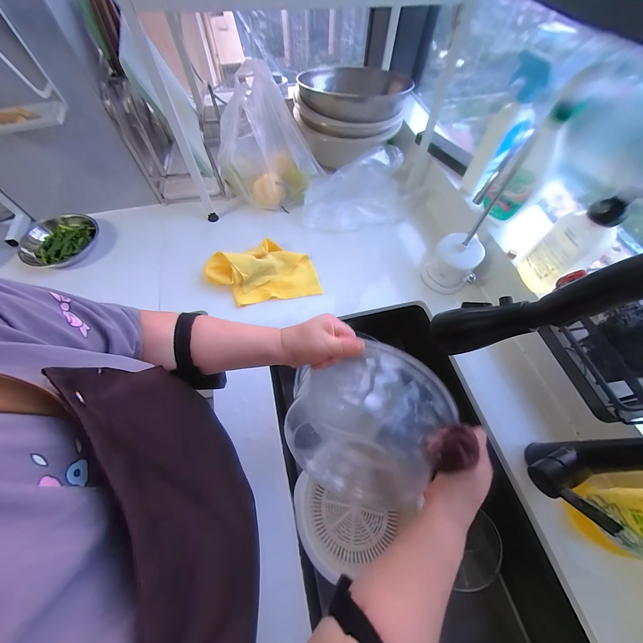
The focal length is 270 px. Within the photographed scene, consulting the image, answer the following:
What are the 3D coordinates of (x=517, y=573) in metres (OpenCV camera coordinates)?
(0.450, 0.581, 0.629)

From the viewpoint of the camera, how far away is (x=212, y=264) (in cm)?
61.2

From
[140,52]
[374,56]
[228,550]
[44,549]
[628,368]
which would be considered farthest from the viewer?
[374,56]

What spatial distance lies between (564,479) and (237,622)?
42.2cm

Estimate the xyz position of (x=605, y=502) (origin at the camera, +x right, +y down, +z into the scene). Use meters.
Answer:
(0.392, 0.249, 0.377)

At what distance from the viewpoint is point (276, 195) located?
28.32 inches

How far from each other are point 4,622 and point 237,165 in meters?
0.757

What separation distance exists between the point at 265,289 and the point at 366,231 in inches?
12.56

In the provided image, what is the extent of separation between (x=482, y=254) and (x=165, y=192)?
2.575 feet

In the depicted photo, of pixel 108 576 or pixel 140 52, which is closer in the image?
pixel 108 576

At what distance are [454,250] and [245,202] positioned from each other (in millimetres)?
538

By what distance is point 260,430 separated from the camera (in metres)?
0.484

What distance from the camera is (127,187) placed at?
0.703m

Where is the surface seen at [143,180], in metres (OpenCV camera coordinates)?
(-0.455, -0.359, 0.696)

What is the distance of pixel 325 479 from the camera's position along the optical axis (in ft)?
1.202

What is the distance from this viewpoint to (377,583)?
27.6 centimetres

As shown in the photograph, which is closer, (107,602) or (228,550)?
(107,602)

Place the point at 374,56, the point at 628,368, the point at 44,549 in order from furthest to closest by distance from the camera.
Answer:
the point at 374,56 → the point at 628,368 → the point at 44,549

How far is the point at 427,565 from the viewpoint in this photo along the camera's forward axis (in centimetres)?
28.0

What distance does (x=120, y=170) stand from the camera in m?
0.673

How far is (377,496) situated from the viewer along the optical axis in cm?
58.5

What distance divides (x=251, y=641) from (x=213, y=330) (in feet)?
0.943

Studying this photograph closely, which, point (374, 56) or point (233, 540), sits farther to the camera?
point (374, 56)
